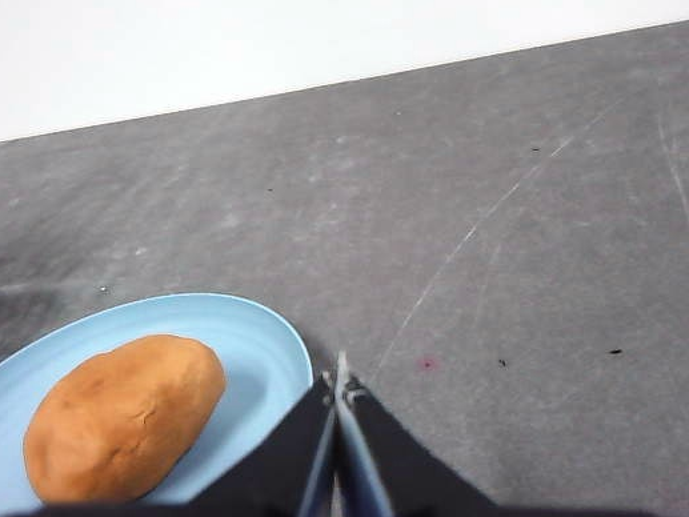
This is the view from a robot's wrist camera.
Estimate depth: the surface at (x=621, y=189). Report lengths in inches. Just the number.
16.2
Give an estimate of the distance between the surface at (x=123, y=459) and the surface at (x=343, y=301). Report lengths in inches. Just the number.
6.5
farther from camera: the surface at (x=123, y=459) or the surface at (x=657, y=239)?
surface at (x=657, y=239)
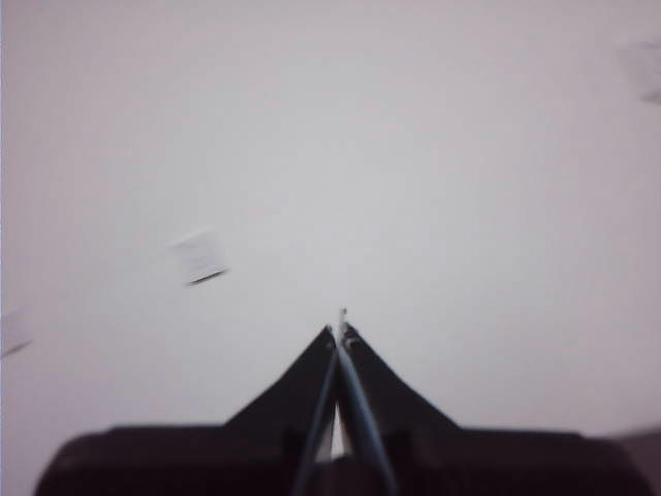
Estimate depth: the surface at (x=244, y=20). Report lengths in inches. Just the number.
36.4
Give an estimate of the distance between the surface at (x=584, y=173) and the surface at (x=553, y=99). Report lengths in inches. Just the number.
5.7
